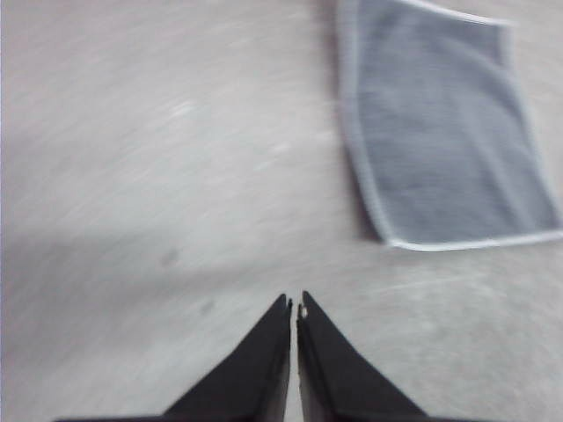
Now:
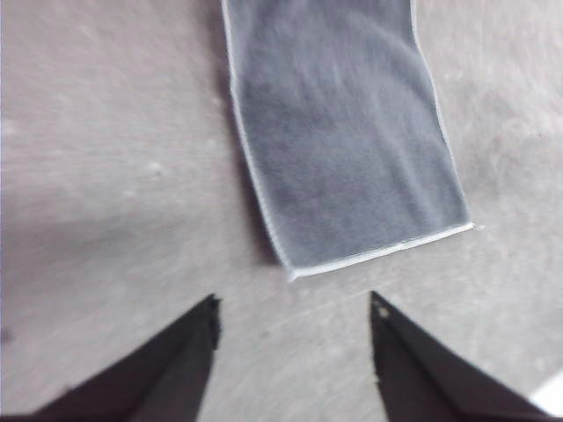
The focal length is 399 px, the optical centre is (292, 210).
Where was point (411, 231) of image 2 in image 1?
[503, 230]
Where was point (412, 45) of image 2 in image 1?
[503, 68]
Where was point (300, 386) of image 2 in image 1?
[394, 350]
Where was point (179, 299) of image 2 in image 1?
[295, 254]
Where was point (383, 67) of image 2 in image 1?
[476, 85]
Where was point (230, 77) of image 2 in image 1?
[342, 85]
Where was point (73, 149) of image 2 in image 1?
[224, 131]
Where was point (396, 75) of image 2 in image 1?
[487, 92]
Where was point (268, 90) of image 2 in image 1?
[372, 98]
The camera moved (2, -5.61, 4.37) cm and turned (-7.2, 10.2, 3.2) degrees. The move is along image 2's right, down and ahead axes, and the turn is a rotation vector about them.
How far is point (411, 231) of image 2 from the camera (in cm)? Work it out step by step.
In image 1: (503, 230)
Lens distortion: small
Corrected for the turn = (503, 230) rotated by (7.2, -10.2, -3.2) degrees = (419, 171)
Shift in y = 171 - 231 = -60 px
Pixels from centre = 171 - 210 = -39 px
Depth = (focal length * move down - pixels from centre * move ahead) / shift = (399 * (-5.61) - (-39) * 4.37) / (-60) = (-2238.39 - (-170.43)) / (-60) = -2067.96 / (-60) = 34.5 cm
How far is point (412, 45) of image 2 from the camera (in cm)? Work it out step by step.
In image 1: (503, 68)
Lens distortion: small
Corrected for the turn = (503, 68) rotated by (7.2, -10.2, -3.2) degrees = (418, 12)
Shift in y = 12 - 45 = -33 px
Pixels from centre = 12 - 210 = -198 px
Depth = (focal length * move down - pixels from centre * move ahead) / shift = (399 * (-5.61) - (-198) * 4.37) / (-33) = (-2238.39 - (-865.26)) / (-33) = -1373.13 / (-33) = 41.6 cm
